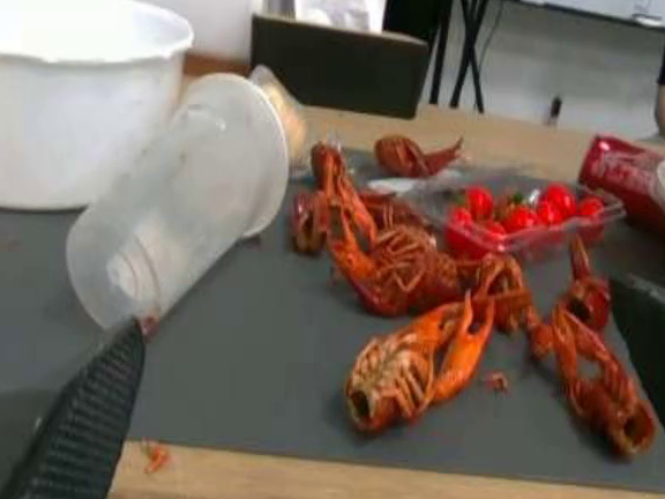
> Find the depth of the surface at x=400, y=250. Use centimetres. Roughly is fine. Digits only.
39
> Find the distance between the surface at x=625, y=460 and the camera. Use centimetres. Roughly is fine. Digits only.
29
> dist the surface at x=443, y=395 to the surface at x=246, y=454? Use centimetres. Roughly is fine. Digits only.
11
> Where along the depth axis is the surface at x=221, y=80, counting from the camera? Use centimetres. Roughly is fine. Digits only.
38
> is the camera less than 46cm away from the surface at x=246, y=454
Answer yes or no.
Yes.
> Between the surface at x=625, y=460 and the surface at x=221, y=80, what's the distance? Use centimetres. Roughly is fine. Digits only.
30
